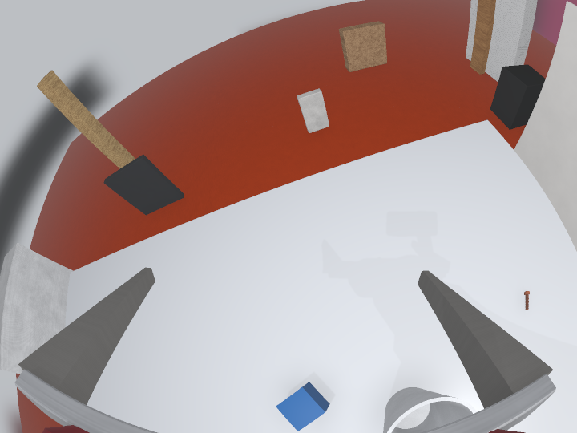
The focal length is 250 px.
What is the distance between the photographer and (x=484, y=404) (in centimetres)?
3.6

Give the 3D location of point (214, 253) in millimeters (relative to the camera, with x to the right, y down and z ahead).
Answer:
(-107, 54, 345)

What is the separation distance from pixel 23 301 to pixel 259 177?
1470 millimetres

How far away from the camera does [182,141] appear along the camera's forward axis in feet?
6.805

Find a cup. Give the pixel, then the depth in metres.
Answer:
(424, 414), 0.174 metres

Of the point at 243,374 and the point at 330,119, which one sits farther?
the point at 330,119

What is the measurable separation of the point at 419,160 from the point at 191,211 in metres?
1.541

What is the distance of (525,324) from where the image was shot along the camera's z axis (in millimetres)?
178

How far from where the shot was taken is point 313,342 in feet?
0.827

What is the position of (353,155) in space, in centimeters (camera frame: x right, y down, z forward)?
(39.7, -36.8, 144.8)

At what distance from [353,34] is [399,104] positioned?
28.23 inches

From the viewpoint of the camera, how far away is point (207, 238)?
1.185 feet

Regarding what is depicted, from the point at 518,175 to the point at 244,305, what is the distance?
1.457 ft

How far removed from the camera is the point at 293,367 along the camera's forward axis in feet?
0.799

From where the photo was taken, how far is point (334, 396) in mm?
216

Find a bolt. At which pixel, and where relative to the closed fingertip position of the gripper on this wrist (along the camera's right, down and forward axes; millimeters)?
(526, 299), offset (284, 76, 103)

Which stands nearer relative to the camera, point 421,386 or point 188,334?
point 421,386

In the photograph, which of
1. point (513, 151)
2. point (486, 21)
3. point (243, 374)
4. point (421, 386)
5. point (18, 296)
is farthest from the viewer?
point (486, 21)

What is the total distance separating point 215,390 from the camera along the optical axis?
24.9 cm

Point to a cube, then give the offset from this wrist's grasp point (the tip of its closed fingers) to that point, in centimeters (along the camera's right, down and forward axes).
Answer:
[303, 406], offset (1.5, 16.1, 10.7)
